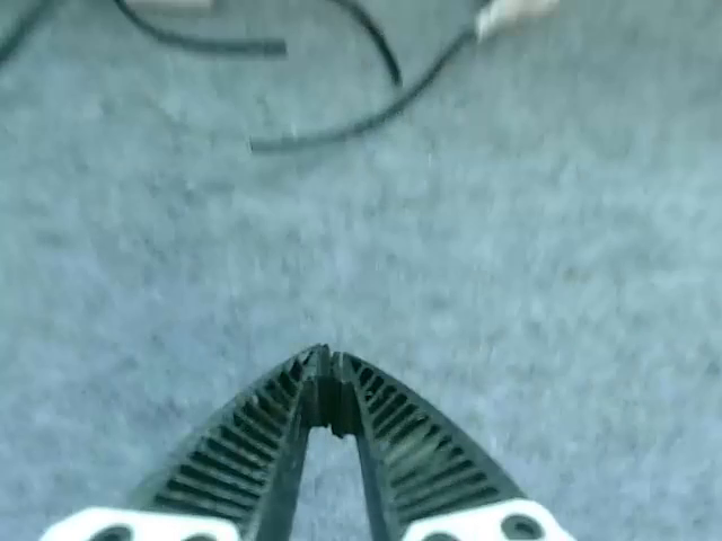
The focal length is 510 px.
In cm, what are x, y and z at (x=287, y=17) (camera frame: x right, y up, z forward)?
(-4.4, 12.9, 25.9)

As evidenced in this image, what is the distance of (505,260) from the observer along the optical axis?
19.3 cm

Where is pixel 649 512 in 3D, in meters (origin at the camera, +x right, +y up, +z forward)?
(0.082, -0.072, 0.153)

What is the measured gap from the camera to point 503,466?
6.30 inches

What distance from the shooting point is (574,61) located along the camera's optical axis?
0.24 m

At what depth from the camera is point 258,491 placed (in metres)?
0.08

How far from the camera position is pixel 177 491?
0.264 ft

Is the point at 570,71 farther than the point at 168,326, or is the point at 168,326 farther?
the point at 570,71

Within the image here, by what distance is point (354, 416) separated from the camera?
0.10 meters

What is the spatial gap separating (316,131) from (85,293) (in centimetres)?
11.2

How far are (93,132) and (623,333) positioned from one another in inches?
9.01

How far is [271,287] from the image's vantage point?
7.38 inches

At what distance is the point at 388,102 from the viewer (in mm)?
231

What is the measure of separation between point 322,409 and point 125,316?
106 millimetres

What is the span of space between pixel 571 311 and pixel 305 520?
0.11 metres

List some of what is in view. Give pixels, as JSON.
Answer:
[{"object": "black cord", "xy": [340, 134]}]

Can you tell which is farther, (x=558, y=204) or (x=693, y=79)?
(x=693, y=79)
